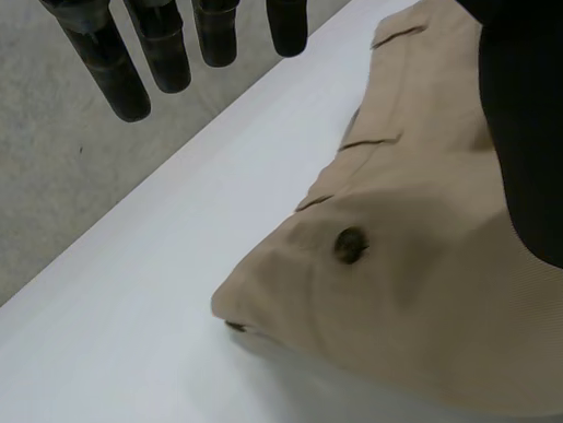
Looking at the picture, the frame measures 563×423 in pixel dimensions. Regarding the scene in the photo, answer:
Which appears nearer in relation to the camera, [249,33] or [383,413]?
[383,413]

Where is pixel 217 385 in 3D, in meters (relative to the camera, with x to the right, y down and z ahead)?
(-0.041, 0.110, 0.271)

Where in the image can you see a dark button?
(351, 243)

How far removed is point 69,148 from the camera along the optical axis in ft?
2.226

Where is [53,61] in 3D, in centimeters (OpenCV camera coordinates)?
(-33.4, -21.9, 64.0)

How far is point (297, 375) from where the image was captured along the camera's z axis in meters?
0.241

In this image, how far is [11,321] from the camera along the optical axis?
578 millimetres

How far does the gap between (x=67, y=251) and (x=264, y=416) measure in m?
0.570

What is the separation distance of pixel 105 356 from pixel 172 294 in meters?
0.075

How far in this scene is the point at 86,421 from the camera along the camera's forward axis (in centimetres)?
31.7

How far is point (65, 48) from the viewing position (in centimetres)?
64.3

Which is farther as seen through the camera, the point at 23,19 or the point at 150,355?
the point at 23,19

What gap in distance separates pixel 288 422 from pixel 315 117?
0.367m

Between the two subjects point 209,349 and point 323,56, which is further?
point 323,56

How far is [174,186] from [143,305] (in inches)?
10.01

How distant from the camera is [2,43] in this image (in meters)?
0.606

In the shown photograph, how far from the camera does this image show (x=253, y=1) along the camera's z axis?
743mm

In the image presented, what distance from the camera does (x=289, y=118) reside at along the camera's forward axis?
557 mm
